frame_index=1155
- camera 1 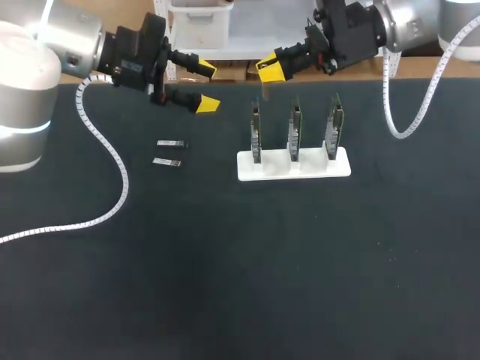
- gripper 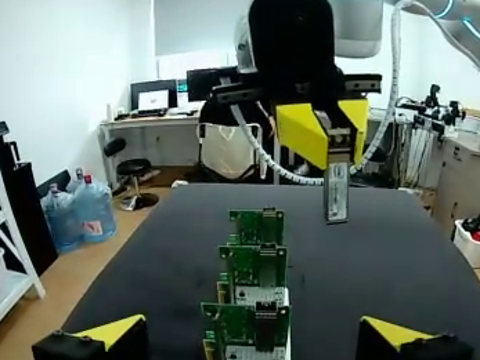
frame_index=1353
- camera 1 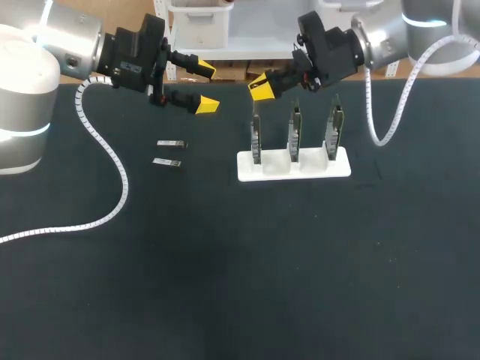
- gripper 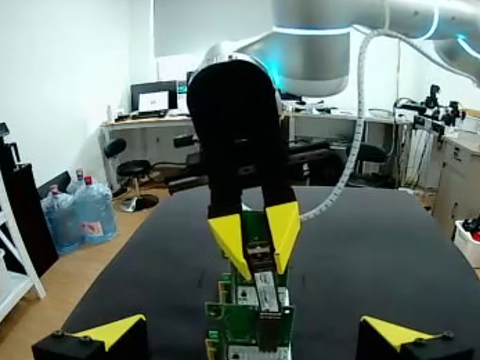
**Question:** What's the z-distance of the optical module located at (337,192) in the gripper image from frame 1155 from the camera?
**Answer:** 15.5 centimeters.

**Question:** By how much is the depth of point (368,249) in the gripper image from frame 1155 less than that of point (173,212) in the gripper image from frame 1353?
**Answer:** 18.8 centimeters.

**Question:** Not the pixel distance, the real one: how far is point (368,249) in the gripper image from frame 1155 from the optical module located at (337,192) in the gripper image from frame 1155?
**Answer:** 40.9 centimeters.

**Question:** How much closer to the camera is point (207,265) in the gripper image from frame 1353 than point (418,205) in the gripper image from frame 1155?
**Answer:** 17.8 centimeters.

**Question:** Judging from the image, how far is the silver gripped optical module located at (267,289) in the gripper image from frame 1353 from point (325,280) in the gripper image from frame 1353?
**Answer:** 27.4 centimeters.

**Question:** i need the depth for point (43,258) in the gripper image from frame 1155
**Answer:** 156.8 centimeters.

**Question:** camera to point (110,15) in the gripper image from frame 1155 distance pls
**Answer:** 254.0 centimeters.

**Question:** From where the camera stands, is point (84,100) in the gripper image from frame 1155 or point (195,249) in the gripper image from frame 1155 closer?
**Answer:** Point (195,249) in the gripper image from frame 1155.

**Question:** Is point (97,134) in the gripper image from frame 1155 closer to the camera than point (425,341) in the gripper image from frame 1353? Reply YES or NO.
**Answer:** NO.

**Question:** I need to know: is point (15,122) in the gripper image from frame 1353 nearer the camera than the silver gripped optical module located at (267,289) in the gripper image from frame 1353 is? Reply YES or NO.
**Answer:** NO.

